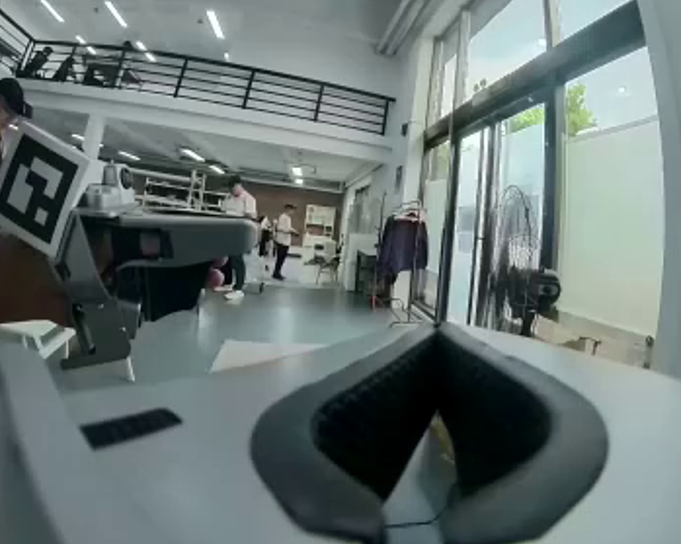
- Could you tell me how far apart the spot at pixel <225, 49> and the spot at pixel <531, 53> really are, in feet? Roughly is fine. Say it as you would aloud.
- seventeen feet
- Could you tell me how far apart the spot at pixel <422, 57> and the spot at pixel <344, 334> really are, in feet? Roughly is fine. Say it as you would aloud.
- thirteen feet
- Could you tell me how far apart the spot at pixel <297, 299> and the spot at pixel <326, 209> really are, in feet? Roughly is fine. Say it as you would aloud.
- eight feet
- When you look at this photo, can you tell me which of the two, the spot at pixel <422, 57> or the spot at pixel <225, 49>, is positioned farther away from the camera that took it?
- the spot at pixel <225, 49>
- Find the depth of the spot at pixel <297, 299>. Report lengths in feet. Roughly is fine. Say it as you would aloud.
- fourteen feet
- Does the spot at pixel <344, 334> appear closer to the camera than the spot at pixel <531, 53> in this picture? Reply YES or NO.
- NO
